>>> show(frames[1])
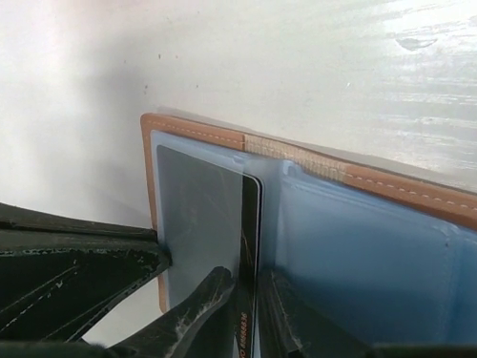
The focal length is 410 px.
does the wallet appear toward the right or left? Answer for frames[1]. right
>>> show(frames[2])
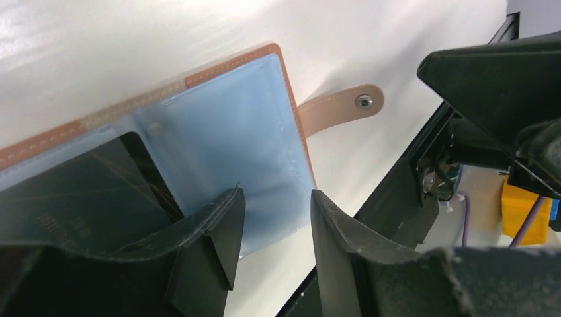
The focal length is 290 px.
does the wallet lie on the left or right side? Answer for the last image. left
